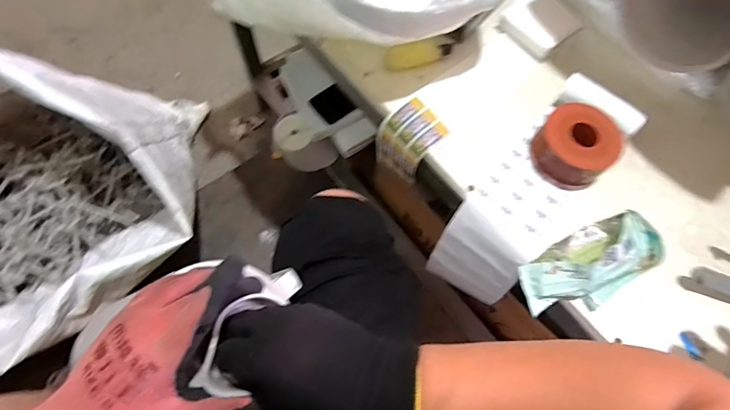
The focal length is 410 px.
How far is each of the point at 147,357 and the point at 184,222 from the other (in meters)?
0.512

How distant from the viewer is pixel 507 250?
0.502 m

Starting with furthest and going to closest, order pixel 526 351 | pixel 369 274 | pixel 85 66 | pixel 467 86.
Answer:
pixel 85 66 → pixel 467 86 → pixel 369 274 → pixel 526 351

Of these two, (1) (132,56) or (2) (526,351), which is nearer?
(2) (526,351)

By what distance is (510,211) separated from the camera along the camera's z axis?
509 millimetres

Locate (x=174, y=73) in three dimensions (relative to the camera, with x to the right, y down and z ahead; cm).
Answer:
(-58.1, -40.1, 127.8)

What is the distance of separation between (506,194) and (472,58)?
0.220m

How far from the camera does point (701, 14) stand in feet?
1.783

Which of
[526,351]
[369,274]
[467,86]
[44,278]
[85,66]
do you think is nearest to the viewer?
[526,351]

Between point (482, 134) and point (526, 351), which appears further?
point (482, 134)

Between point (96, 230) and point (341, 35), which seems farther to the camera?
point (96, 230)

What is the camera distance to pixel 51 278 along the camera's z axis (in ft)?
2.921

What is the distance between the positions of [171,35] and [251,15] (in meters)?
0.840

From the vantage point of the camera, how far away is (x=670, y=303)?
18.82 inches

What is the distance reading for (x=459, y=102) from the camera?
562 millimetres

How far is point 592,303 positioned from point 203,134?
3.604 ft

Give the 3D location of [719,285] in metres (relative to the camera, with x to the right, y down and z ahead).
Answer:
(0.412, 0.094, 0.465)

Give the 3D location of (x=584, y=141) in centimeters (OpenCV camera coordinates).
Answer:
(27.5, -8.0, 50.7)

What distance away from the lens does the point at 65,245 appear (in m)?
0.892

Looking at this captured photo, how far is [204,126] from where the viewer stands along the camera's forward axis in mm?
1229

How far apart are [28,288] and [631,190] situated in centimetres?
112.3

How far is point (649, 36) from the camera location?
584 mm

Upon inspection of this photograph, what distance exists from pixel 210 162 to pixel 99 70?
0.467 m
